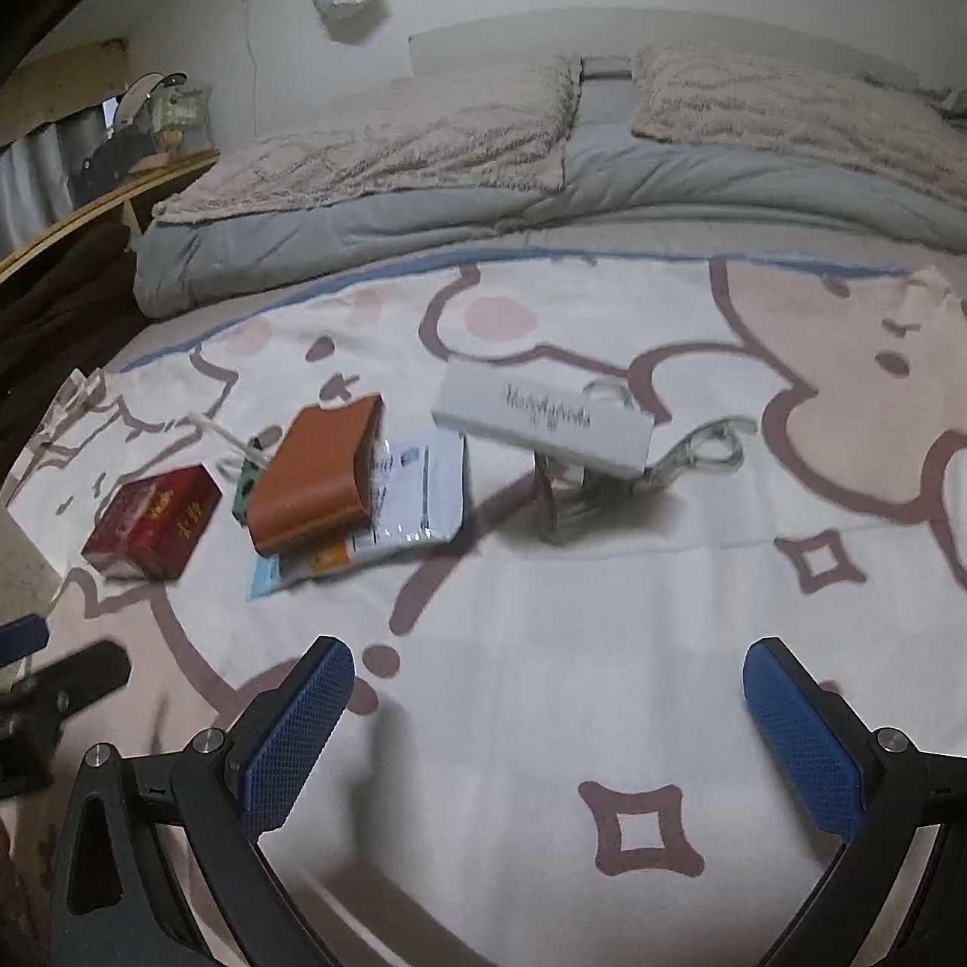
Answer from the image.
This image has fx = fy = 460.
- point-to-point distance the white block at 482,400–the cartoon blanket at 548,775: 10.3 cm
- the white block at 482,400 tip-to-tip length: 6.3 cm
- depth at the white block at 482,400: 12.8 cm
- distance camera to the cartoon blanket at 548,775: 10.2 cm
